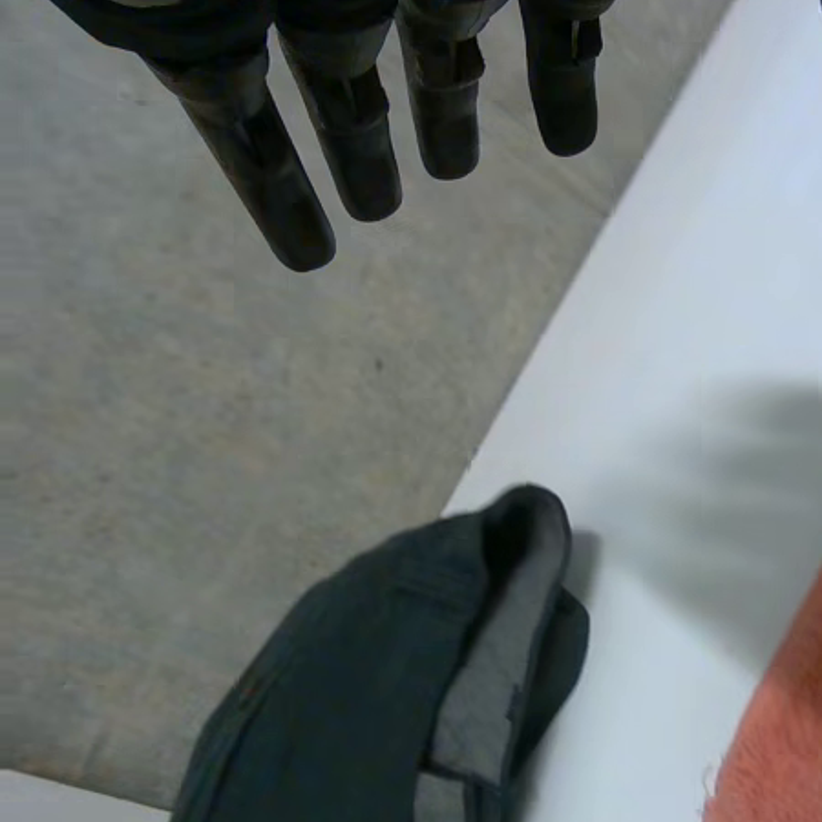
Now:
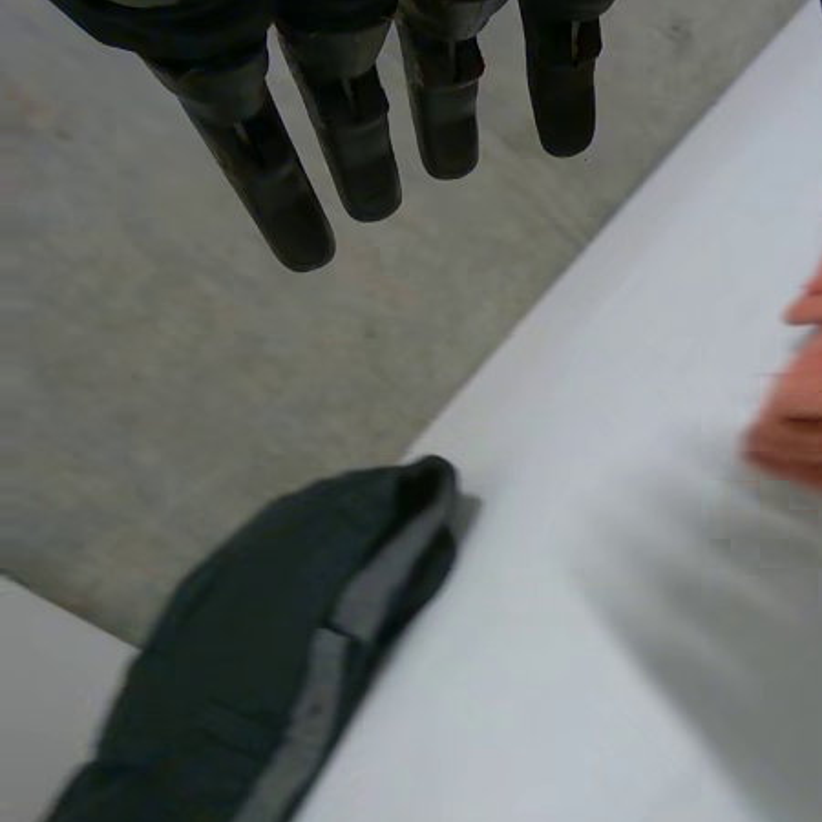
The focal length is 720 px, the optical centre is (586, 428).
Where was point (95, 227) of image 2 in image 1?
[14, 296]
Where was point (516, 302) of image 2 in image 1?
[544, 293]
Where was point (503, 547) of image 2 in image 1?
[665, 593]
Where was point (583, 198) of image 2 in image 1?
[598, 155]
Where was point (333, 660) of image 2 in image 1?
[451, 820]
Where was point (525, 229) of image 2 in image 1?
[537, 204]
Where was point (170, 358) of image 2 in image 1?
[141, 442]
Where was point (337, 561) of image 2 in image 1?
[419, 665]
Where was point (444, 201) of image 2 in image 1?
[437, 188]
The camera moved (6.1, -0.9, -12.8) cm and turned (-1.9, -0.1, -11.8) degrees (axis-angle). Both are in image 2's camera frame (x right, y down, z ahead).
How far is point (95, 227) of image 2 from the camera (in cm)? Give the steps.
Match in image 1: (14, 296)
Lens distortion: small
Without the rotation = (14, 296) rotated by (1.9, 0.1, 11.8) degrees = (53, 156)
Disparity in y = 156 − 227 = -71 px
Pixels from centre = 156 − 428 = -272 px
Depth = (focal length × move down − pixels from centre × move ahead) ÷ disparity = (720 × (-0.9) − (-272) × (-12.8)) ÷ (-71) = (-648 − 3481.6) ÷ (-71) = -4129.6 ÷ (-71) = 58.2 cm
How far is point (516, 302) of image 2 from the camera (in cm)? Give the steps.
Match in image 1: (544, 293)
Lens distortion: small
Without the rotation = (544, 293) rotated by (1.9, 0.1, 11.8) degrees = (576, 263)
Disparity in x = 576 − 516 = 60 px
Pixels from centre = 576 − 586 = -10 px
Depth = (focal length × move right − pixels from centre × move ahead) ÷ disparity = (720 × 6.1 − (-10) × (-12.8)) ÷ 60 = (4392 − 128) ÷ 60 = 4264 ÷ 60 = 71.1 cm
